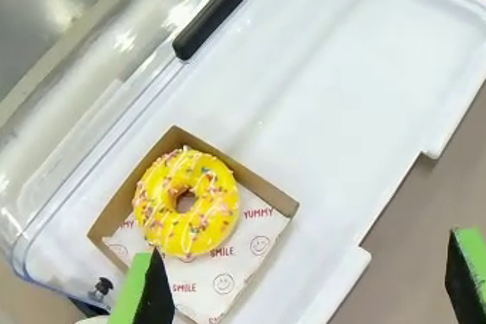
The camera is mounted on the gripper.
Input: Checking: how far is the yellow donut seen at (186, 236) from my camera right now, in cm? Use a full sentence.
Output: Seen from the camera, the yellow donut seen at (186, 236) lies at a depth of 40.4 centimeters.
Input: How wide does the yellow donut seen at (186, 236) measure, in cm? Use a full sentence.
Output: The yellow donut seen at (186, 236) is approximately 8.8 centimeters in width.
